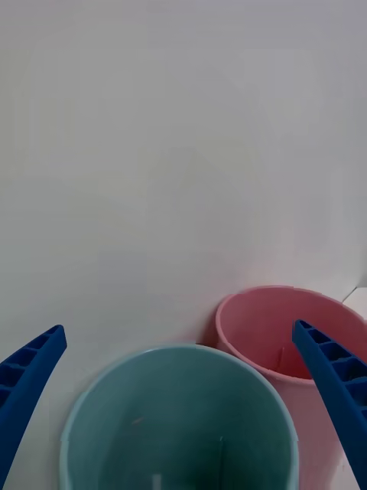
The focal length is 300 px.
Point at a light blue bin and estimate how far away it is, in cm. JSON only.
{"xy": [177, 417], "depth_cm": 30.4}
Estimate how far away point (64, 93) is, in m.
0.181
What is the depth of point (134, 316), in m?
0.273
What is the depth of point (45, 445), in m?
0.245
